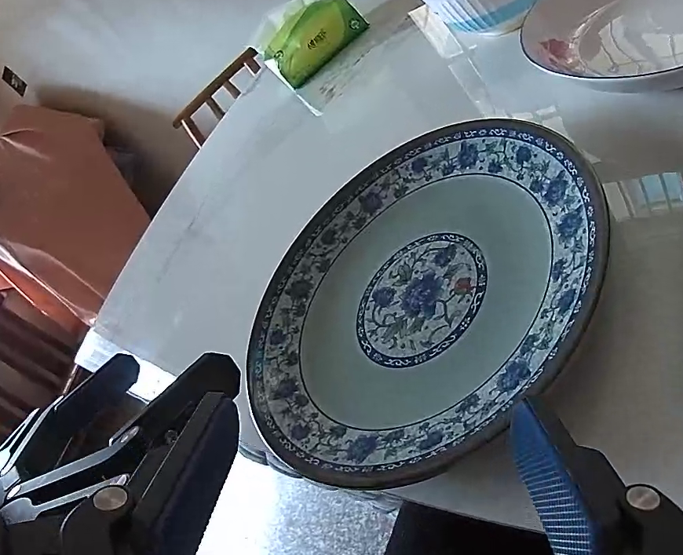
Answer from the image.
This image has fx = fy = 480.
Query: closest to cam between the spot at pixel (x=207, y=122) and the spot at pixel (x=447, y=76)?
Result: The spot at pixel (x=447, y=76).
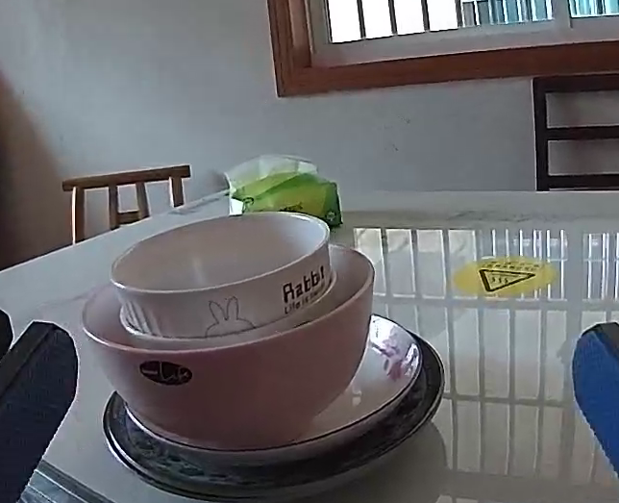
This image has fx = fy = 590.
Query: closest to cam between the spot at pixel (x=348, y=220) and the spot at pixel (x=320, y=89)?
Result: The spot at pixel (x=348, y=220).
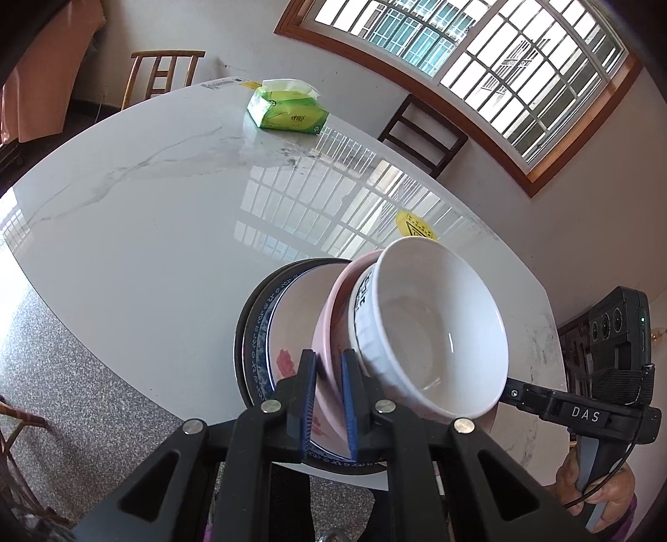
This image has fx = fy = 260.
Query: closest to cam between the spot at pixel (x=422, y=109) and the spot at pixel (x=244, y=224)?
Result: The spot at pixel (x=244, y=224).
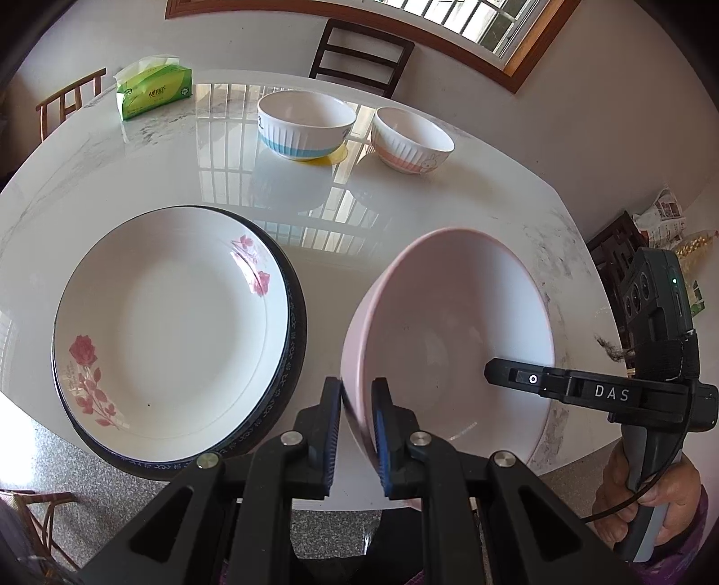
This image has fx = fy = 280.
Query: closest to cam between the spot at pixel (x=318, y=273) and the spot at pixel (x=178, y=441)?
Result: The spot at pixel (x=178, y=441).
